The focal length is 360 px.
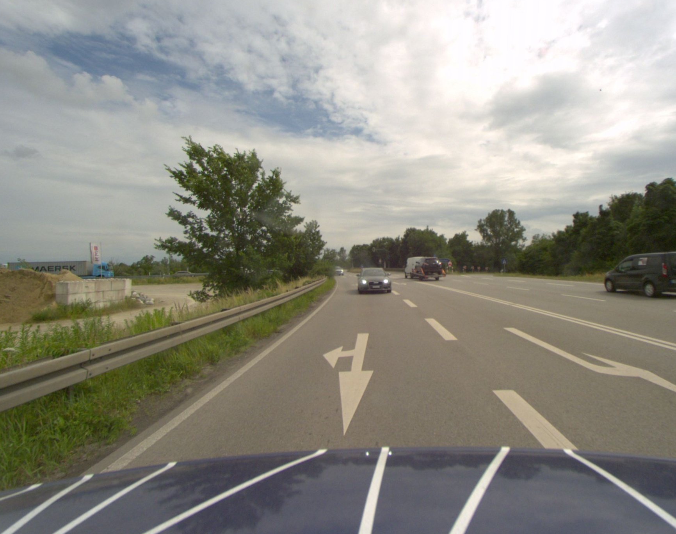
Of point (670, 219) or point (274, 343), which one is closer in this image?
point (274, 343)

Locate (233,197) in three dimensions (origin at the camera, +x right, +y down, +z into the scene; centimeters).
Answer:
(-430, -294, 1602)

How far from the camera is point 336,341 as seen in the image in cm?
808

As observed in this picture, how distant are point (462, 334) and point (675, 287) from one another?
9.55 metres

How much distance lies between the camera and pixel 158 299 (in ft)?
132

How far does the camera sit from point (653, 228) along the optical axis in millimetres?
25222

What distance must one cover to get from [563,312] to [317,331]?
787 centimetres

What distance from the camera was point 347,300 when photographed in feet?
57.4

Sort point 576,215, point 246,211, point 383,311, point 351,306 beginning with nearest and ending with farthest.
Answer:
point 383,311, point 351,306, point 246,211, point 576,215

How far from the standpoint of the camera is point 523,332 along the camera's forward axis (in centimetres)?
781

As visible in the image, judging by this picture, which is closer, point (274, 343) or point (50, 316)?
point (274, 343)

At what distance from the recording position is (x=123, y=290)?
32192 millimetres

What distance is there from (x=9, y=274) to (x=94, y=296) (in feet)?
21.5

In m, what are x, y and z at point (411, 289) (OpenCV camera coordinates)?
(5.09, 1.50, 23.52)

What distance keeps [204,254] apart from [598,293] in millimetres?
18886

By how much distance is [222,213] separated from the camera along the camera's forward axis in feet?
57.5

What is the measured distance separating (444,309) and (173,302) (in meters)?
31.3

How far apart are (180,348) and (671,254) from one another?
35.7 meters

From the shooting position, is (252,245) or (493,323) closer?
(493,323)

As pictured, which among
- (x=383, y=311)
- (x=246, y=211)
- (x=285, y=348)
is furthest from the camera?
(x=246, y=211)

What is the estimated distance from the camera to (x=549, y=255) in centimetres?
4866

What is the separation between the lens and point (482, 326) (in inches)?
354

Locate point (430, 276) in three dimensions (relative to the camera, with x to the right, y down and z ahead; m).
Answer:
(8.47, 0.85, 31.06)
